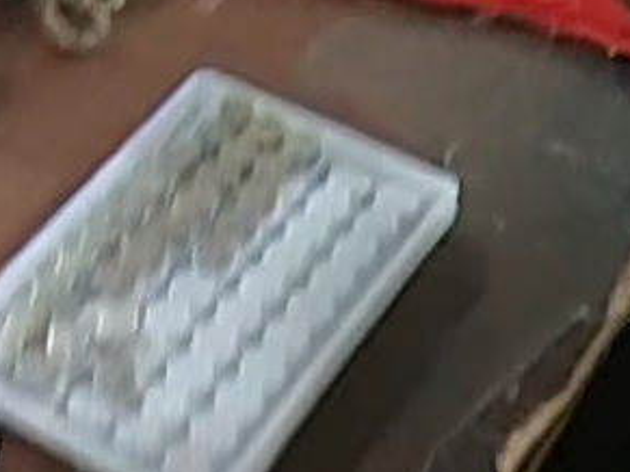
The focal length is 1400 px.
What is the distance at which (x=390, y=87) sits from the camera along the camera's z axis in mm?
457

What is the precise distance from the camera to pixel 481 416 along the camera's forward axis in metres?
0.379

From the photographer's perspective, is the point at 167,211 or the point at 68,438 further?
the point at 167,211

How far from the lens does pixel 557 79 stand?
45.6cm

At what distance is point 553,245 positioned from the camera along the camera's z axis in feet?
1.382

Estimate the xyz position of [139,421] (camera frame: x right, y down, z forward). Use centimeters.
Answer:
(-4.6, 4.9, 36.5)

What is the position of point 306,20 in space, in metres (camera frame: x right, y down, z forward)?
(-0.003, -0.074, 0.480)

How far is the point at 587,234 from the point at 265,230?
0.096 metres

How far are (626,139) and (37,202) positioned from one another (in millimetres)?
184

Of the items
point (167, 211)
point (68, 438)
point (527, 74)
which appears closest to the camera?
point (68, 438)

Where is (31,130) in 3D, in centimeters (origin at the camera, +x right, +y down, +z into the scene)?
(-9.4, -3.5, 45.7)

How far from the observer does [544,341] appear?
1.304 feet

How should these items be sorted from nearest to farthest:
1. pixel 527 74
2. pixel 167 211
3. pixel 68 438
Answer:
pixel 68 438
pixel 167 211
pixel 527 74

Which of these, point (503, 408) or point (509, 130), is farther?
point (509, 130)

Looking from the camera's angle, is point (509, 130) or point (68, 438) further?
point (509, 130)

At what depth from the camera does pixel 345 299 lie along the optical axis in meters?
0.384

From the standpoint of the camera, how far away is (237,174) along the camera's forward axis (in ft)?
1.357

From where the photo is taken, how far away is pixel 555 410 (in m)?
0.379

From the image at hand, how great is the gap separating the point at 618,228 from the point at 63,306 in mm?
165

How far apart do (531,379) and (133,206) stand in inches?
4.86

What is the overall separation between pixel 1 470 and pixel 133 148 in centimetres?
11.2

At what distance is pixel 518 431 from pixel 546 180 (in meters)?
0.091

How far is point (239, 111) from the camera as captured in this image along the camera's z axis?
42.8 centimetres
